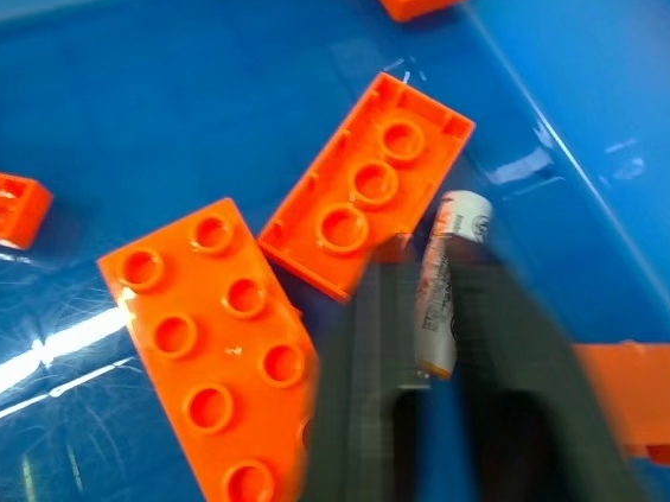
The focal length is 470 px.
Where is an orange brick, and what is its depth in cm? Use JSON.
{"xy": [223, 344], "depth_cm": 10.0}
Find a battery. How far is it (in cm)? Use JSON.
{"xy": [466, 211], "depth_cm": 11.3}
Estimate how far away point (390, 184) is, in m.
0.122
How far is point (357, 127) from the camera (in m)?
0.130
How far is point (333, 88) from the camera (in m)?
0.148
